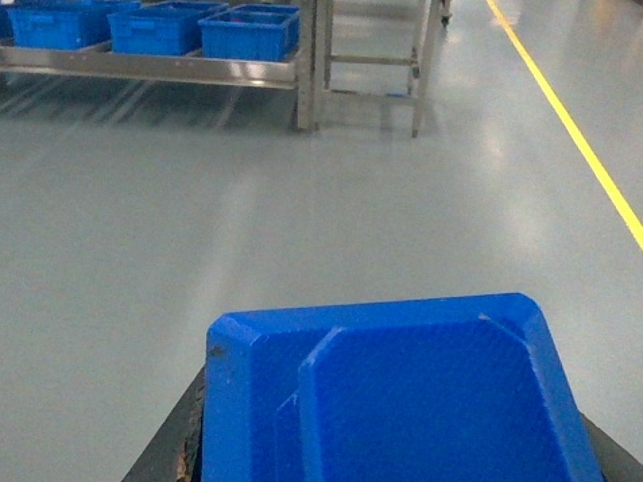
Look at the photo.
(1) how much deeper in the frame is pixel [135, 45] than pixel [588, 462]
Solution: around 88.5 inches
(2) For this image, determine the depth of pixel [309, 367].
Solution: around 2.6 inches
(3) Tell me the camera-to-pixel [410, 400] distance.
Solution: around 2.6 inches
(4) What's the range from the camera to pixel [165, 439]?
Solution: around 2.8 inches
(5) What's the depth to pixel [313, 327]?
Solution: around 2.7 inches
